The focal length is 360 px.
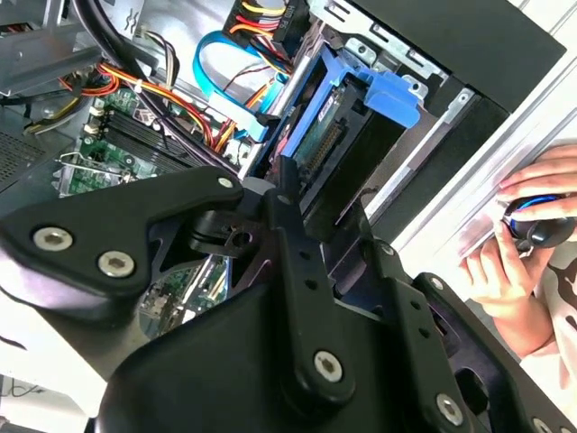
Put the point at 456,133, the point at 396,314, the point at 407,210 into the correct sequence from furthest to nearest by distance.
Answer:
1. the point at 407,210
2. the point at 456,133
3. the point at 396,314

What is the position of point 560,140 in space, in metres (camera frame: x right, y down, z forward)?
(0.285, -0.077, 0.368)

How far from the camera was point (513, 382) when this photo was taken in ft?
0.278

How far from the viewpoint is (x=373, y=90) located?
4.60 inches

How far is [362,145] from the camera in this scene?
0.126 meters

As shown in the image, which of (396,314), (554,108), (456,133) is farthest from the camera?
(554,108)

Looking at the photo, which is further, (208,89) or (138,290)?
(208,89)

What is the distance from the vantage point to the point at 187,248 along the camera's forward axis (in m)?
0.103

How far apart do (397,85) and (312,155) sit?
0.130 ft

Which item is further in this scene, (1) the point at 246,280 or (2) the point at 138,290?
(1) the point at 246,280

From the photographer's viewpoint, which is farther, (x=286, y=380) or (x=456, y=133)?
(x=456, y=133)

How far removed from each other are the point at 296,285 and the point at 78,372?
0.142ft

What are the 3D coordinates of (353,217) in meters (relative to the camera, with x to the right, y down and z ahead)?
(0.026, 0.001, 0.140)

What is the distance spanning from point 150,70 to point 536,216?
0.411 metres

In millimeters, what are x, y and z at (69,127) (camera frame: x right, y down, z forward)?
(-228, -91, 370)

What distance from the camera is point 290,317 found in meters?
0.070

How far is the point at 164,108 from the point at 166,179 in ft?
0.698

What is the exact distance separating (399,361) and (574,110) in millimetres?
405

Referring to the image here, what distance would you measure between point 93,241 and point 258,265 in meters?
0.042

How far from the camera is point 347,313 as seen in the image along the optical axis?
87 mm

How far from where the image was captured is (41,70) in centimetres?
23.8

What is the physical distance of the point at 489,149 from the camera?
14.86 inches

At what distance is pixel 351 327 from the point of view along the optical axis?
8.4 centimetres
